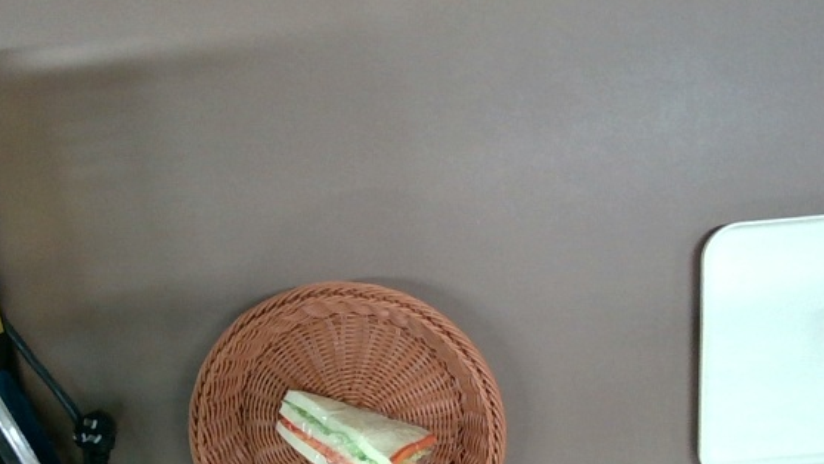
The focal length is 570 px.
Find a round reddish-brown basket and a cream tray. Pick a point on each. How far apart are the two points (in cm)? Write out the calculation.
Round reddish-brown basket: at (251, 396), depth ~ 56.5 cm
Cream tray: at (768, 352), depth ~ 56.6 cm
Difference in the image plane ~ 51.5 cm
Depth difference = 56.6 - 56.5 = 0.1 cm
Distance = sqrt(difference in the image plane**2 + depth difference**2) = sqrt(51.5**2 + 0.1**2) = 51.5 cm
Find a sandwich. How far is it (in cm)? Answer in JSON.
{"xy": [355, 447], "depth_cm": 48.9}
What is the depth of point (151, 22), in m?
0.50
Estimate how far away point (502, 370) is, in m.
0.57
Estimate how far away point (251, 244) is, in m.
0.55
